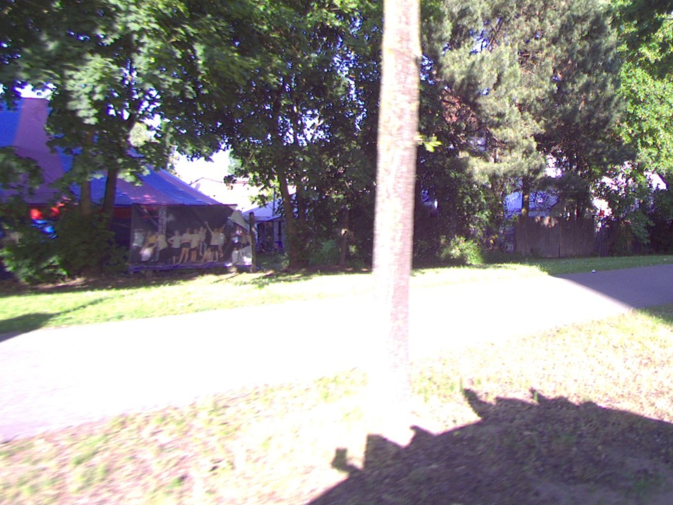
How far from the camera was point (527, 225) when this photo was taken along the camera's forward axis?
76.9 ft

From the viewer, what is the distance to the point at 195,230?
15697 millimetres

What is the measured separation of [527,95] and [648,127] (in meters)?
7.01

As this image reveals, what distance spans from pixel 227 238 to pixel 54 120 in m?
6.59

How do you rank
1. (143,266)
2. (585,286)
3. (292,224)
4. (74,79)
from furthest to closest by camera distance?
(292,224) → (143,266) → (585,286) → (74,79)

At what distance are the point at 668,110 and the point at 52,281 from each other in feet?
73.5

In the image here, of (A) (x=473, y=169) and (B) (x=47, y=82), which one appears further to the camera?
(A) (x=473, y=169)

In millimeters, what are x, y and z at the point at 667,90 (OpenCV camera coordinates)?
(14138, -6645, 22350)

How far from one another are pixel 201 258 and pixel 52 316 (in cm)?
928

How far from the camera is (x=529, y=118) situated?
717 inches

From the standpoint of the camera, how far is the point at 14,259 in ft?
44.0

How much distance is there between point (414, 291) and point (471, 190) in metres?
9.92

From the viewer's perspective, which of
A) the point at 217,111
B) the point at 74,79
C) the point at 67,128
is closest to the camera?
the point at 74,79

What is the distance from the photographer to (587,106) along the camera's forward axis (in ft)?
58.4

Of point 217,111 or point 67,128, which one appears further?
point 217,111

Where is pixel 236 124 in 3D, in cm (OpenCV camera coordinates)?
(-203, -255, 1181)

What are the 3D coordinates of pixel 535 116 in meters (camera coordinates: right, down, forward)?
(7.18, -4.69, 19.48)

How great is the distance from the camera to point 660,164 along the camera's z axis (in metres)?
22.3

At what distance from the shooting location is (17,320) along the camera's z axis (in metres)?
6.67

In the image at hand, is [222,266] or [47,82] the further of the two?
[222,266]

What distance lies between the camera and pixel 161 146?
34.5 ft

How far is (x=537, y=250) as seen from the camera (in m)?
23.9

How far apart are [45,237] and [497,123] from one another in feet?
41.7
